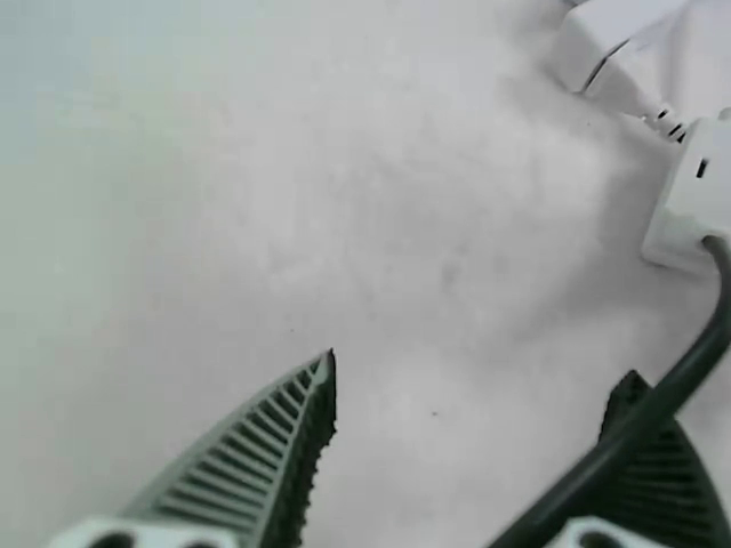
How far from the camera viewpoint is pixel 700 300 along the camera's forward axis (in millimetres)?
180

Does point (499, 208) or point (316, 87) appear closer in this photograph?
point (499, 208)

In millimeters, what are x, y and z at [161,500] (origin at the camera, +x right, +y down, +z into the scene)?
(-31, 34, 79)

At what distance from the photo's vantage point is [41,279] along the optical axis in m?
0.212

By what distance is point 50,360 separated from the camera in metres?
0.201

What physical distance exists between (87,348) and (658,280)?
0.214 metres

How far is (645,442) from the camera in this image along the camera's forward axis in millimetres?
89

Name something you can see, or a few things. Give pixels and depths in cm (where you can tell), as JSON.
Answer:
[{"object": "black cord", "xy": [675, 377]}, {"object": "white socket", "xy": [690, 200], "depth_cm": 16.8}]

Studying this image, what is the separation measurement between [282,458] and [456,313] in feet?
0.362

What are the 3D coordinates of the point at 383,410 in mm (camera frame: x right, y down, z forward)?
(6, 47, 182)

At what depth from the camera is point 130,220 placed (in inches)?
8.45

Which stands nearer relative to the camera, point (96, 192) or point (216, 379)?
point (216, 379)

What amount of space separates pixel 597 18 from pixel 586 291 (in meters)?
0.097

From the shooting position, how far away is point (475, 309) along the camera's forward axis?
18.8 cm

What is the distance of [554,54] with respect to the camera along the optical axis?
20.2 centimetres

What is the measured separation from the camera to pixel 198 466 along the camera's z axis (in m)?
0.086

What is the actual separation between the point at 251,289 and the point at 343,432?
64 millimetres
